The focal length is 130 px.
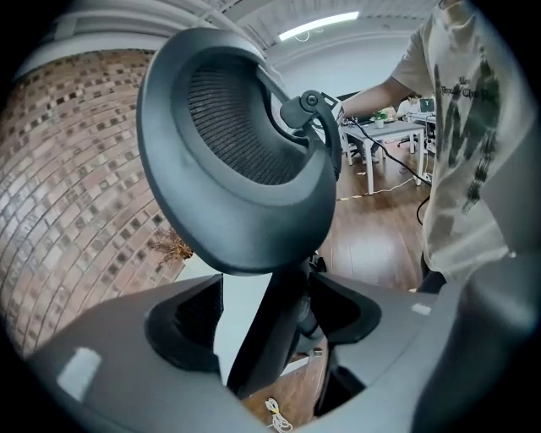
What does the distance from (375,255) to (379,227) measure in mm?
333

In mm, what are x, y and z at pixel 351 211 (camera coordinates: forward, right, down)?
(1356, 960, -29)

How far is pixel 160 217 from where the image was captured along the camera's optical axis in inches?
21.49

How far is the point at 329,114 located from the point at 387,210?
154.8 cm

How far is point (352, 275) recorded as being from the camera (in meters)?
0.867

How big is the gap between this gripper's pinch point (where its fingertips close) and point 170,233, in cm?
71.0

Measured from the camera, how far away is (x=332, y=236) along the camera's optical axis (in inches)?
49.09

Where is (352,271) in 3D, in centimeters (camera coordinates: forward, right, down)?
(88.8, 68.2, 46.7)

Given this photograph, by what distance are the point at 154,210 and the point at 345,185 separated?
2.196m

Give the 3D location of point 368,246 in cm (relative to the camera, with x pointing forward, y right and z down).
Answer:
(96.5, 88.5, 29.1)

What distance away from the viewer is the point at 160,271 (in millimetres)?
491

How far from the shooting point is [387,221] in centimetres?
101.5

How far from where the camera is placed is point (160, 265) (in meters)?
0.497

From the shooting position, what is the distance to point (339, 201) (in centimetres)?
158.1

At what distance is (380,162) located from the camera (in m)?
1.749

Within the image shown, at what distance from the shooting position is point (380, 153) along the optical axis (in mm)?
1917

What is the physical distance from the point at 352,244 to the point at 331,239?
0.692 ft

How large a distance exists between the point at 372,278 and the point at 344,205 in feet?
3.110

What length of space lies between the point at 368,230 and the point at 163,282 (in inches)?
64.21
